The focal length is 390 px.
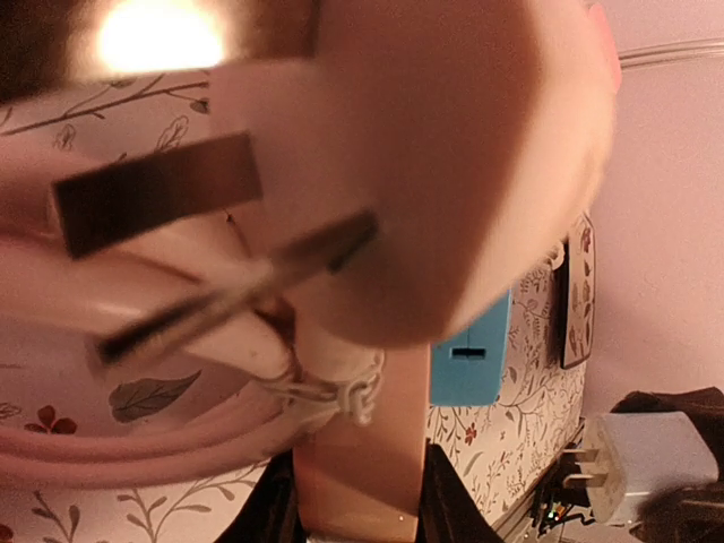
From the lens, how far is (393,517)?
2.78 inches

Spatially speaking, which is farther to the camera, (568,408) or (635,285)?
(635,285)

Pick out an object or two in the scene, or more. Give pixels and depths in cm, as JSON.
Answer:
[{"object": "grey plug", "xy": [645, 458], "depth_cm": 9.3}]

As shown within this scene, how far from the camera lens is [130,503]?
92 millimetres

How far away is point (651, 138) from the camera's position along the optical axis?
575 millimetres

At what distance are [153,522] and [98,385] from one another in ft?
0.17

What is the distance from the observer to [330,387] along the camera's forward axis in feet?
0.23

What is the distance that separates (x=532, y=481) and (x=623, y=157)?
61.3cm

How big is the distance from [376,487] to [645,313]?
28.23 inches

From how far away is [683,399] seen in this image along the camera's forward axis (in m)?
0.12

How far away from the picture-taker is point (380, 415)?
0.237 ft

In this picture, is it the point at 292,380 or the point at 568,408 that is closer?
the point at 292,380

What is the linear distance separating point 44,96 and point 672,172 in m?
0.84

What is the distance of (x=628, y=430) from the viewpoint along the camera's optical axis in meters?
0.11

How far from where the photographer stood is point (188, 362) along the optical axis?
0.11m

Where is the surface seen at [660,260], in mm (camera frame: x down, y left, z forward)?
(-10, -550, 555)

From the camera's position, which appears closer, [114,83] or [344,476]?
[344,476]

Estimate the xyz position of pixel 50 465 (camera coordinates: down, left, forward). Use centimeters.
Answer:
(5.7, 8.9, 7.6)
